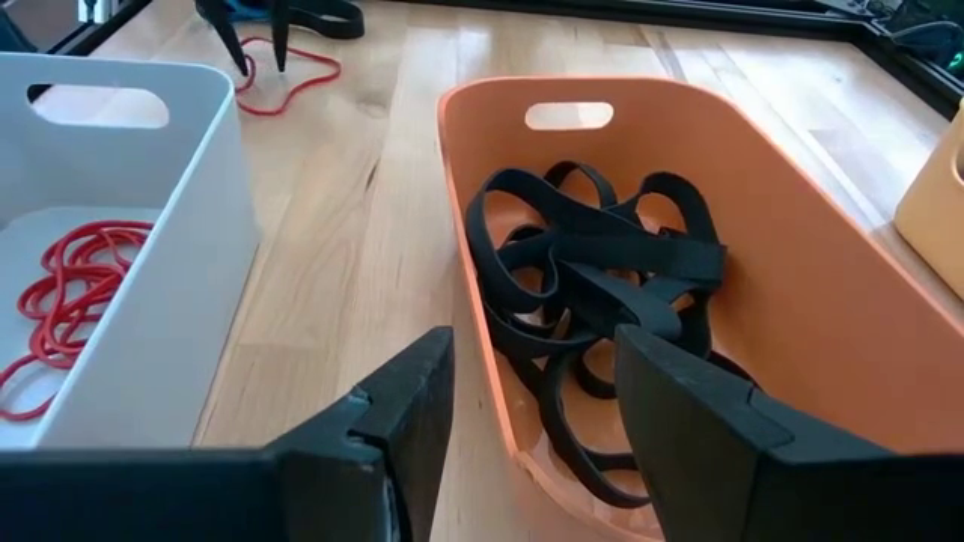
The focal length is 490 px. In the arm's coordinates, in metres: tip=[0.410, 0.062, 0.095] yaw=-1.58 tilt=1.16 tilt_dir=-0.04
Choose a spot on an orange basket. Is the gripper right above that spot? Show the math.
Orange basket: at (832, 325)
Spot straight below the gripper: (487, 511)
Gap right in the image ≈ 0.132 m
Gap up in the image ≈ 0.057 m
Image right, in the arm's axes = (cos(yaw), sin(yaw)) = (cos(-1.58), sin(-1.58)) = (-0.009, -1.000)
Image up, in the arm's axes = (-sin(yaw), cos(yaw)) = (1.000, -0.009)
Move = gap right * image right + gap up * image up = 0.132 * (-0.009, -1.000) + 0.057 * (1.000, -0.009) = (0.056, -0.133) m
Goal = tip + move = (0.410, 0.062) + (0.056, -0.133) = (0.466, -0.071) m
Distance to move = sqrt(0.056^2 + (-0.133)^2) = 0.144 m
Lined up (within 0.02 m)? 0.144 >= 0.02, so no
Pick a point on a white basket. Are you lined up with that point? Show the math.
White basket: at (85, 173)
Spot straight below the gripper: (487, 511)
Gap right in the image ≈ -0.203 m
Gap up in the image ≈ 0.140 m
Image right, in the arm's axes = (cos(yaw), sin(yaw)) = (cos(-1.58), sin(-1.58)) = (-0.009, -1.000)
Image up, in the arm's axes = (-sin(yaw), cos(yaw)) = (1.000, -0.009)
Move = gap right * image right + gap up * image up = -0.203 * (-0.009, -1.000) + 0.140 * (1.000, -0.009) = (0.142, 0.202) m
Goal = tip + move = (0.410, 0.062) + (0.142, 0.202) = (0.552, 0.264) m
Distance to move = sqrt(0.142^2 + 0.202^2) = 0.247 m
Lined up (within 0.02 m)? 0.247 >= 0.02, so no
